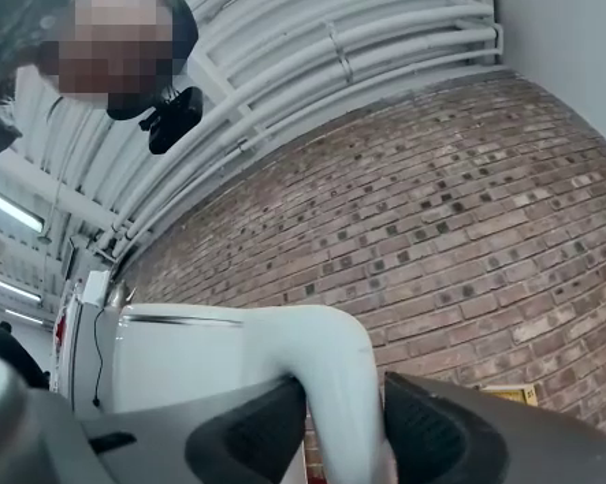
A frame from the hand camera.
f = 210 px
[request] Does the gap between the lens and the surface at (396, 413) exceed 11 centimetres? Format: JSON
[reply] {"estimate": false}
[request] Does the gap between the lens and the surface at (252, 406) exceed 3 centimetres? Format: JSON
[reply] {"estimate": true}
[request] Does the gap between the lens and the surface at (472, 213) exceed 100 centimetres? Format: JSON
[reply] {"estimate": false}
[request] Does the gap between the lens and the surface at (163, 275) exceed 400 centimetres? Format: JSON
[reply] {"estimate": false}
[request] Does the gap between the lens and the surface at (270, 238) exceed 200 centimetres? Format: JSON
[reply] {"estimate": false}
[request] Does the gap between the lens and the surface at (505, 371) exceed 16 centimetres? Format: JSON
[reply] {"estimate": true}
